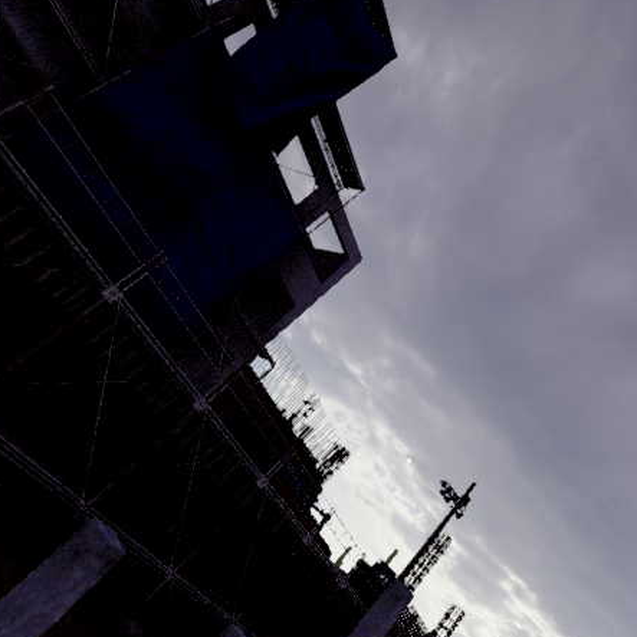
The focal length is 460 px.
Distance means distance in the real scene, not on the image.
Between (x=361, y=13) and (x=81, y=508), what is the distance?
19.8 meters

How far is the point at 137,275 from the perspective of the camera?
15605 mm

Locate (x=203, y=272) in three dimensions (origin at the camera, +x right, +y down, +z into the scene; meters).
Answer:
(-4.35, -1.68, 17.14)

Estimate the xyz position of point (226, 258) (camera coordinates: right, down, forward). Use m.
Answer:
(-3.58, -2.27, 17.63)

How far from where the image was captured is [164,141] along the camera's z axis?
50.0 feet

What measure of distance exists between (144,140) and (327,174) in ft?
30.7

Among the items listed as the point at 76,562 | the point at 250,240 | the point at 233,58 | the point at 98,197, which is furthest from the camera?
the point at 250,240

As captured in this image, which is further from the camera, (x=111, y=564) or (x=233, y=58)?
(x=233, y=58)

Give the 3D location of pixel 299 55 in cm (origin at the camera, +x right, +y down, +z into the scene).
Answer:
(-76, -955, 1745)

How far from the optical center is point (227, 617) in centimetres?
1554

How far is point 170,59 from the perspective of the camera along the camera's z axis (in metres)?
14.8

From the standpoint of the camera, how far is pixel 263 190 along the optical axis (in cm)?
1801

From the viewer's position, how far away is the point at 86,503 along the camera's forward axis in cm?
1120

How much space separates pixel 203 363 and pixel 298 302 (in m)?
5.57

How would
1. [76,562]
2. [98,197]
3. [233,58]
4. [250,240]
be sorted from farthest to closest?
[250,240] → [233,58] → [98,197] → [76,562]

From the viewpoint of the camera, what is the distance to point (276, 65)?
16.9 meters

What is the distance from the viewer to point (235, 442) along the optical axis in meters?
13.8

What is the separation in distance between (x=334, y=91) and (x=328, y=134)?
2485mm

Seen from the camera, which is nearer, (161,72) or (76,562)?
(76,562)

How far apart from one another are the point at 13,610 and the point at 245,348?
49.2ft

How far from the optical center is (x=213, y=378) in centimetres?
2053

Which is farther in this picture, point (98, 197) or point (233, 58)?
point (233, 58)

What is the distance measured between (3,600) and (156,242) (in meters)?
11.4
